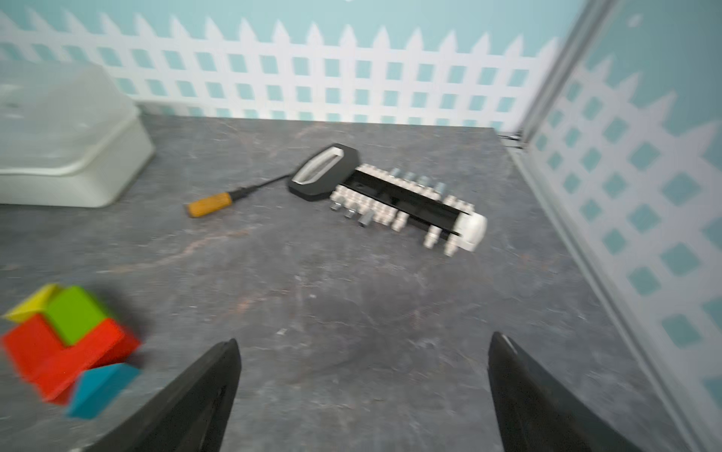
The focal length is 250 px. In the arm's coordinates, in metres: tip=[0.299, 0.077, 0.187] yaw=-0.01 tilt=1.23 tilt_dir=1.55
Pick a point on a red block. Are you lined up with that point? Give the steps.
Red block: pixel (106, 345)
Where the gripper would land if it went straight down: (350, 429)
Offset right in the image ~ -0.227 m
Offset up in the image ~ 0.052 m
Image right, in the arm's axes = (cos(yaw), sin(yaw)) = (cos(-0.01), sin(-0.01)) = (1.000, -0.010)
Image up, in the arm's axes = (-sin(yaw), cos(yaw)) = (0.010, 1.000)
Move = offset right * image right + offset up * image up = -0.227 * (1.000, -0.010) + 0.052 * (0.010, 1.000) = (-0.226, 0.054) m
New position = tip + move = (0.299, 0.077) + (-0.226, 0.054) = (0.073, 0.131) m
Distance to move = sqrt((-0.226)**2 + 0.054**2) = 0.232 m
Lined up (within 0.02 m)? 0.232 >= 0.02, so no
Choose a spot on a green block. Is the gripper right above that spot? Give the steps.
Green block: pixel (73, 313)
Where the gripper would land if it went straight down: (350, 429)
Offset right in the image ~ -0.275 m
Offset up in the image ~ 0.078 m
Image right, in the arm's axes = (cos(yaw), sin(yaw)) = (cos(-0.01), sin(-0.01)) = (1.000, -0.010)
Image up, in the arm's axes = (-sin(yaw), cos(yaw)) = (0.010, 1.000)
Move = offset right * image right + offset up * image up = -0.275 * (1.000, -0.010) + 0.078 * (0.010, 1.000) = (-0.274, 0.081) m
New position = tip + move = (0.299, 0.077) + (-0.274, 0.081) = (0.025, 0.158) m
Distance to move = sqrt((-0.274)**2 + 0.081**2) = 0.286 m
Lined up (within 0.02 m)? 0.286 >= 0.02, so no
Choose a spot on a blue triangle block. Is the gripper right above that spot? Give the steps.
Blue triangle block: pixel (101, 383)
Where the gripper would land if it went straight down: (350, 429)
Offset right in the image ~ -0.218 m
Offset up in the image ~ 0.025 m
Image right, in the arm's axes = (cos(yaw), sin(yaw)) = (cos(-0.01), sin(-0.01)) = (1.000, -0.010)
Image up, in the arm's axes = (-sin(yaw), cos(yaw)) = (0.010, 1.000)
Move = offset right * image right + offset up * image up = -0.218 * (1.000, -0.010) + 0.025 * (0.010, 1.000) = (-0.218, 0.027) m
New position = tip + move = (0.299, 0.077) + (-0.218, 0.027) = (0.081, 0.104) m
Distance to move = sqrt((-0.218)**2 + 0.027**2) = 0.220 m
Lined up (within 0.02 m)? 0.220 >= 0.02, so no
